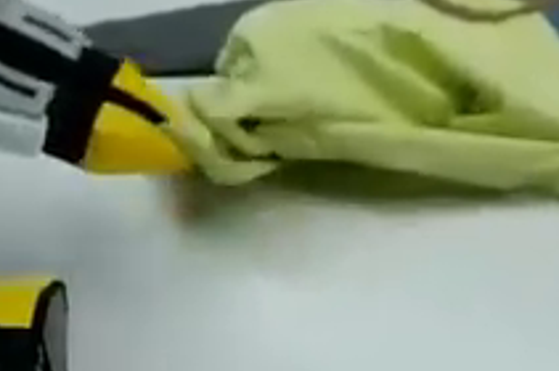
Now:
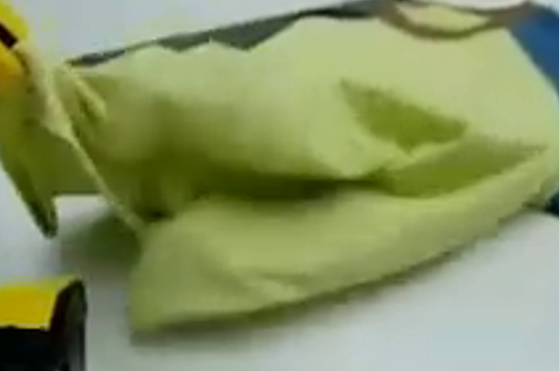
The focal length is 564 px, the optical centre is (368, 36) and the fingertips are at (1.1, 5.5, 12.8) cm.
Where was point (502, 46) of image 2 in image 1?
[538, 31]
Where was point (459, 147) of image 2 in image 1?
[494, 133]
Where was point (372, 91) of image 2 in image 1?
[406, 70]
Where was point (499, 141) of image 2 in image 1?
[534, 129]
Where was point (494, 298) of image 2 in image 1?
[519, 290]
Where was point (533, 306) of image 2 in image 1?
out of view
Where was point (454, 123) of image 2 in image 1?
[489, 108]
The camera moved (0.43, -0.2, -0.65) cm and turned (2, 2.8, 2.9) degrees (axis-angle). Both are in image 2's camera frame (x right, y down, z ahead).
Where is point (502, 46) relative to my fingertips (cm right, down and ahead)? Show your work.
Same point in image 1: (538, 31)
Lens distortion: small
Corrected for the turn = (538, 31) rotated by (-2, -2.8, -2.9) degrees = (508, 43)
Disparity in x = 508 - 502 = 6 px, too small to triangulate
Depth ≈ 37.2 cm
Right of the camera ≈ 9.0 cm
Down from the camera ≈ 0.6 cm
From the fingertips = (right, down, depth) - fingertips = (9.0, 0.6, 37.2) - (1.1, 5.5, 12.8) = (7.9, -4.9, 24.4) cm
Would closing now pinch that exact spot? no
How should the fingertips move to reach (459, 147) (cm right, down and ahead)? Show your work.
Same point in image 1: (494, 133)
Lens distortion: too large to triangulate
Depth ≈ 25.8 cm
Right of the camera ≈ 4.3 cm
Down from the camera ≈ 5.2 cm
From the fingertips = (right, down, depth) - fingertips = (4.3, 5.2, 25.8) - (1.1, 5.5, 12.8) = (3.2, -0.3, 13.0) cm
Would closing now pinch that exact spot? no
